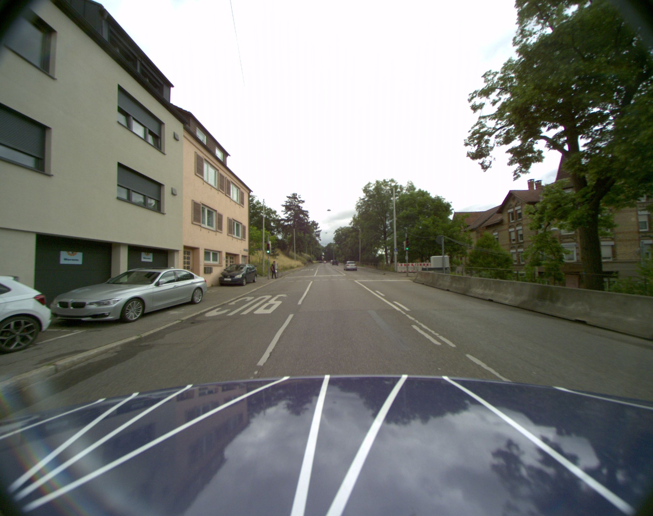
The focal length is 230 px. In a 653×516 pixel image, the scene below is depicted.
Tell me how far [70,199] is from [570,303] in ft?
47.1

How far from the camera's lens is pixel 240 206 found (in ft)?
63.7

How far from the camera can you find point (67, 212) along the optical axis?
6.77m

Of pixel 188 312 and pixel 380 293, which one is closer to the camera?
pixel 188 312

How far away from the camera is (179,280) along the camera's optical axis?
8.36m

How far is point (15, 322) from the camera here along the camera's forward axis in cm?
414

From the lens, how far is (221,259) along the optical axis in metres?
16.2

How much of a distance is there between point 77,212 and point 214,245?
815 cm

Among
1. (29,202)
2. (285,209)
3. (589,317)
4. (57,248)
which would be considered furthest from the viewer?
(285,209)

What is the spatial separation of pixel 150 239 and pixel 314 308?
7707mm

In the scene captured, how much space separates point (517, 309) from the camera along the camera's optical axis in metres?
7.54

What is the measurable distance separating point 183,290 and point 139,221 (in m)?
3.73

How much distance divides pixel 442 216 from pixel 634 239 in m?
19.9

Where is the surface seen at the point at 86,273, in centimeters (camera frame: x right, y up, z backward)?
(-819, -43, -777)

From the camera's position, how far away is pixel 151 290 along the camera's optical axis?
22.8ft

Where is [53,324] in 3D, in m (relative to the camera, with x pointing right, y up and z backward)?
(-6.21, -1.44, -5.18)

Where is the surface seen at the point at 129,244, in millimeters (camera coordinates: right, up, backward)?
(-7577, 602, -8783)

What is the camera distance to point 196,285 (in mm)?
9003

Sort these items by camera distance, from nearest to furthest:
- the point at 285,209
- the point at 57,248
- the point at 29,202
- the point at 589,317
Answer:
the point at 589,317, the point at 29,202, the point at 57,248, the point at 285,209

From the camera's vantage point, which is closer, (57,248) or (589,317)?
(589,317)

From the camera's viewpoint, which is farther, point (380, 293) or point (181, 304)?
point (380, 293)

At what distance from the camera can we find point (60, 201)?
6.60 m

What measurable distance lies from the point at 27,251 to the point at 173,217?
5.63m
